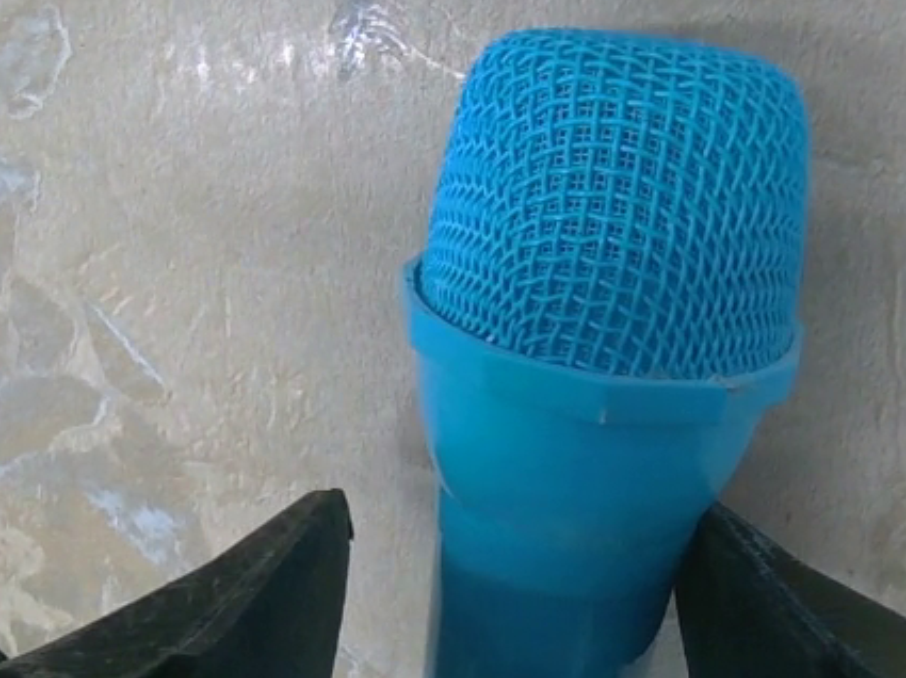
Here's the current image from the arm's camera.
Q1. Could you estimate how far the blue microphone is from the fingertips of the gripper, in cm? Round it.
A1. 7 cm.

